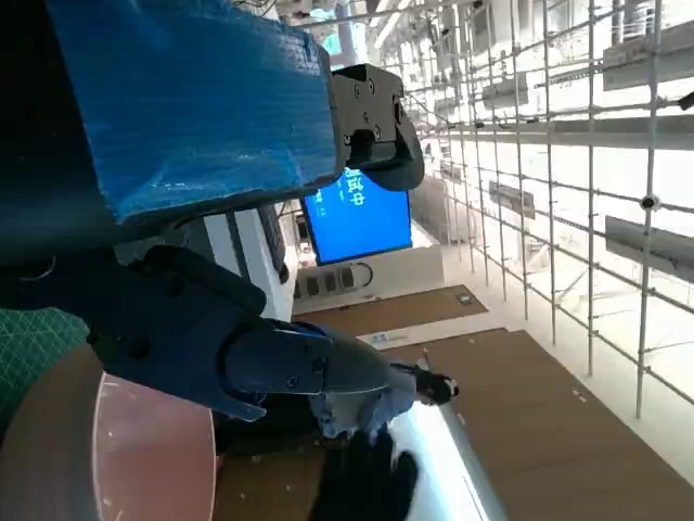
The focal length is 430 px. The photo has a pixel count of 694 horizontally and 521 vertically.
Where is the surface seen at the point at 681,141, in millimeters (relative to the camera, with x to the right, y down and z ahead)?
(1609, -583, 2017)

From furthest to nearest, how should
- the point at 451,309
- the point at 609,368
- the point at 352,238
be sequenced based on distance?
1. the point at 451,309
2. the point at 609,368
3. the point at 352,238

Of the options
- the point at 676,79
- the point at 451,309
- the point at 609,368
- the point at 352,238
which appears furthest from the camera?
the point at 451,309

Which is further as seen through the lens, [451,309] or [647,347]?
[451,309]

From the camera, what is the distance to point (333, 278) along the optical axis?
177.14 inches

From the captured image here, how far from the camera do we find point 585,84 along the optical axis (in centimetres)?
265.9

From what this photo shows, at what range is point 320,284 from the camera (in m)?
4.511

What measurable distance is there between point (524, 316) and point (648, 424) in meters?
1.351

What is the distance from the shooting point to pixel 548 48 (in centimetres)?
288.9

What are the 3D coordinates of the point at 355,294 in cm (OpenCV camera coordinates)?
(10.1, 33.3, 453.4)

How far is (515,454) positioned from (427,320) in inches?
66.49

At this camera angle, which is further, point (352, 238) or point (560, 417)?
point (560, 417)

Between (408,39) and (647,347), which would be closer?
(647,347)

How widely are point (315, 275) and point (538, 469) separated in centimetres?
286.7

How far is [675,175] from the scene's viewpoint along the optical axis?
7.011 ft

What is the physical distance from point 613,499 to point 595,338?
134.9 centimetres

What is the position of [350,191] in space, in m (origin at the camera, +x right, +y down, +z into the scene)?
(0.016, -0.223, 1.329)

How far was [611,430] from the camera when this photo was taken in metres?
2.211

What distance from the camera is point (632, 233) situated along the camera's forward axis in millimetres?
2471

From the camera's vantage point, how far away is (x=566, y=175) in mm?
2947

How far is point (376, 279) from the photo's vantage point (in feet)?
14.778

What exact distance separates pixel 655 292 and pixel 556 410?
898mm

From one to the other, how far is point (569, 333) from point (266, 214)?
2.867m
